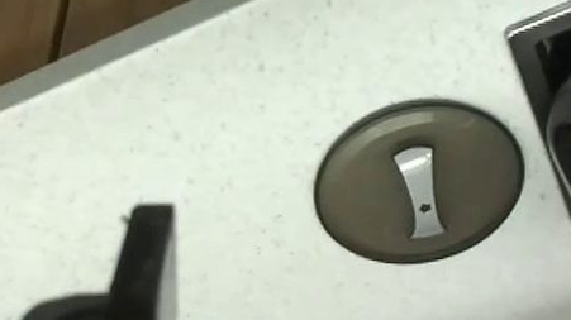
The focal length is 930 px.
Question: Which border of the image, left or right, is farther from the lid?
Answer: left

Question: In normalised coordinates running from -1 at the left edge to +1 at the right edge, is the lid's horizontal coordinate positive or negative?
Answer: positive

